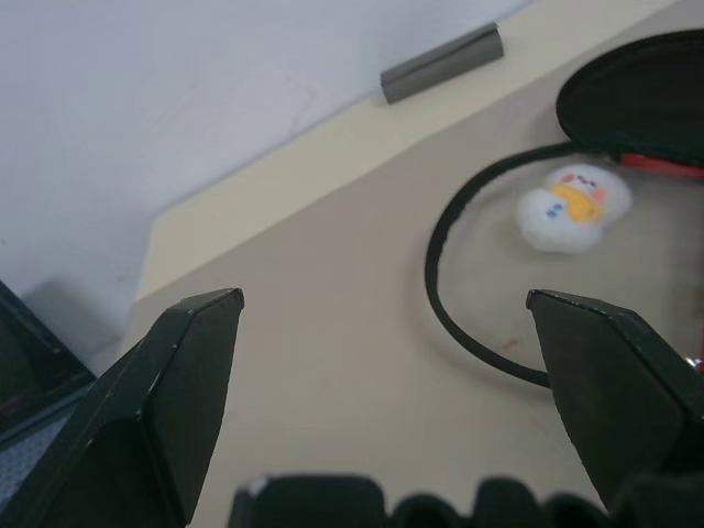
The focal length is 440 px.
Question: Are the camera and point 201,365 separated by more than 4.1cm? (yes/no)
Answer: Yes.

Question: need distance point 201,365 to point 543,199
No need to be exact.
Answer: 25cm.

Question: How far away from the viewer does point 402,339 sit? No need to be exact.
Answer: 30cm.

Question: What's the z-distance of point 604,309 from the camera? No need to be exact.
Answer: 8cm.

Question: Distance of point 206,446 from the lens? No need to be exact.
Answer: 8cm.

Question: which is deeper point 198,308 or point 543,199
Answer: Point 543,199.

Question: Checking: how far is point 653,166 from my camera right now? No need to be exact.
Answer: 25cm.

